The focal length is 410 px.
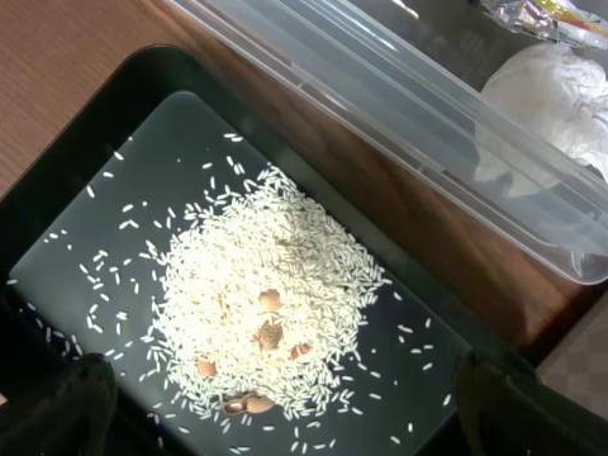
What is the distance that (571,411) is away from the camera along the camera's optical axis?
67 millimetres

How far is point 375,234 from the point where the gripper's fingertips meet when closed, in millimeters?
139

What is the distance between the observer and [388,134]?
23.9cm

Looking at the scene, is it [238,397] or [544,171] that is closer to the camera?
[544,171]

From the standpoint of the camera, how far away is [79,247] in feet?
0.763

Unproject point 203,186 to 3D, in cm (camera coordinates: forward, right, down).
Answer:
(23.6, -5.9, -2.4)

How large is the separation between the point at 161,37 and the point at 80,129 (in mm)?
78

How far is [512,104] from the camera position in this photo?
214 millimetres

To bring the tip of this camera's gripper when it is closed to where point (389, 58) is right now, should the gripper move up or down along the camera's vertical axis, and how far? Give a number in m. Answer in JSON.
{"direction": "up", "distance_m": 0.093}

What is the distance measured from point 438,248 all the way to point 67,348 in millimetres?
227

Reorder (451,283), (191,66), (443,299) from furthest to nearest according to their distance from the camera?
(451,283) → (443,299) → (191,66)

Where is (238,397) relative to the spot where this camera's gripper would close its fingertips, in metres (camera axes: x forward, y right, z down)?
(0.143, -0.032, 0.065)

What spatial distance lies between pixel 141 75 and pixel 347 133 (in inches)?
4.63

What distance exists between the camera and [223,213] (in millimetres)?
236

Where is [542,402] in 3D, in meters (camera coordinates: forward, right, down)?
(0.070, 0.039, 0.029)

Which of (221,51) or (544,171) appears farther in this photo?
(221,51)

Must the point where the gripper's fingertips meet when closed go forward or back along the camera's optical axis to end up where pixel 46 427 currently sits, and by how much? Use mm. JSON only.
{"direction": "back", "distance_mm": 27}

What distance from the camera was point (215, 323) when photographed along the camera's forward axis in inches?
9.25

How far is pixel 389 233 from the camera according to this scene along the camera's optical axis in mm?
245

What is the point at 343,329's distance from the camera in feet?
0.789

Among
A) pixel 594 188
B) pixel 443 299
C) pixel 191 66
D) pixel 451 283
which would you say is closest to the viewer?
pixel 594 188

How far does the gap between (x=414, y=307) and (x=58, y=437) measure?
8.01 inches

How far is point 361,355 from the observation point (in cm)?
24.2

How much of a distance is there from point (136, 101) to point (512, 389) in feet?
0.721

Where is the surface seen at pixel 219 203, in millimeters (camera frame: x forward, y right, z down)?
(236, -49, -14)
